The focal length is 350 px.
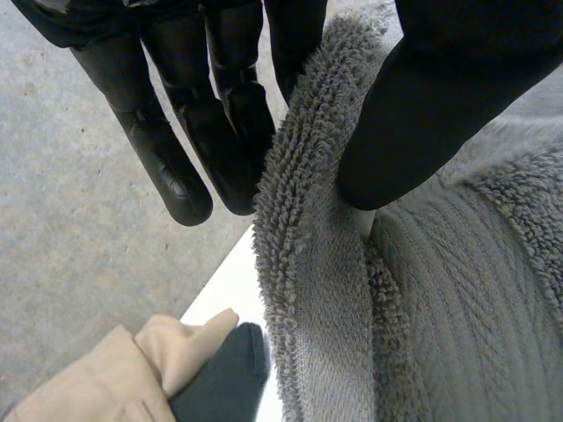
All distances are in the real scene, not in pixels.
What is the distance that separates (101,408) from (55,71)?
483 mm

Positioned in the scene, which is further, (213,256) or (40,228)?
(213,256)

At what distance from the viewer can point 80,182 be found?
544 mm

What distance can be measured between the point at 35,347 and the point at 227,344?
1.287 feet

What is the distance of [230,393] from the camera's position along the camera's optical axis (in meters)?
0.30

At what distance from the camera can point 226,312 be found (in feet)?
1.43

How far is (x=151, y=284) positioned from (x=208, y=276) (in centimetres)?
9.8

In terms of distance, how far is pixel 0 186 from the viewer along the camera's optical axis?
503 mm

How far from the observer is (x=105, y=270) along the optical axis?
0.57 metres

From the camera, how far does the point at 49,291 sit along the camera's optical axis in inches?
21.24

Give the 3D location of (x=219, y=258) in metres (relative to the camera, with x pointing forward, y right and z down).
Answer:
(0.646, -0.117, 0.082)

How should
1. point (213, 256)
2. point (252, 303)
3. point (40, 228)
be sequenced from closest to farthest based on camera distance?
point (252, 303), point (40, 228), point (213, 256)

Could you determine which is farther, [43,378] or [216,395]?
[43,378]

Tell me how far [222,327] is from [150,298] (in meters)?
0.26

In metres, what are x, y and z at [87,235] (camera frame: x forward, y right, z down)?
(0.555, -0.315, 0.034)

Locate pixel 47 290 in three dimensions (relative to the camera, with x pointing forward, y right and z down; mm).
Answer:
(538, -370, 121)

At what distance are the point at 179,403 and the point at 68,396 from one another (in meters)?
0.10

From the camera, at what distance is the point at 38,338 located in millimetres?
539

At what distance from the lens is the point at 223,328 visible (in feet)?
1.31

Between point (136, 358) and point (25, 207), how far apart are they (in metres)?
0.33

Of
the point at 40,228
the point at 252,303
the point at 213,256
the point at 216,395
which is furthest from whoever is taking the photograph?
the point at 213,256

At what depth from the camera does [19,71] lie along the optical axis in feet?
1.64
